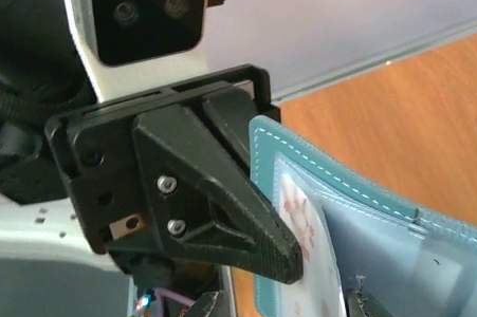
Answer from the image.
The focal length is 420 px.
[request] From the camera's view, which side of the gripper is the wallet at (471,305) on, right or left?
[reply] right
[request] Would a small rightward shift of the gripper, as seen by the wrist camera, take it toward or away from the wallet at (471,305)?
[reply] toward
